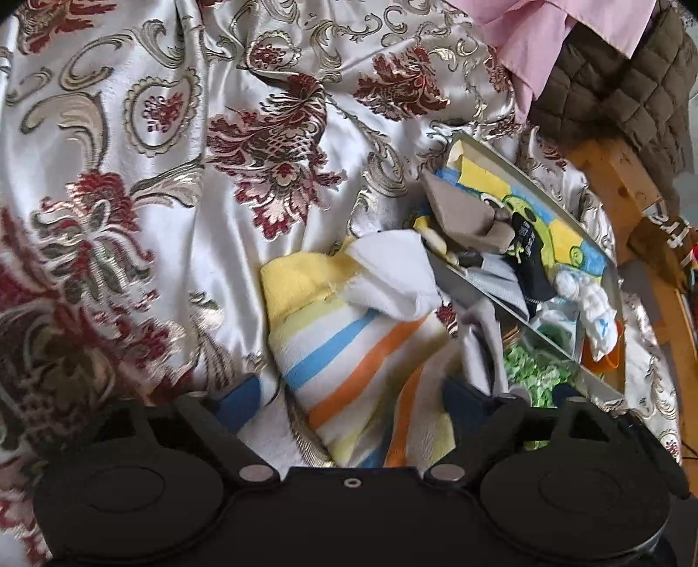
Q: Tell me how far it is between the metal tray at [540, 339] and pixel [138, 352]. (in cm) Leave out the unit.
A: 31.1
Q: Tell me how far it is between pixel [461, 468] and the white cloth at [392, 270]. (in cm) Leave out the unit.
A: 14.2
Q: Tell me how far it is between pixel [287, 76] and the grey cloth at [483, 349]. (in cm) Leave out the unit.
A: 29.5
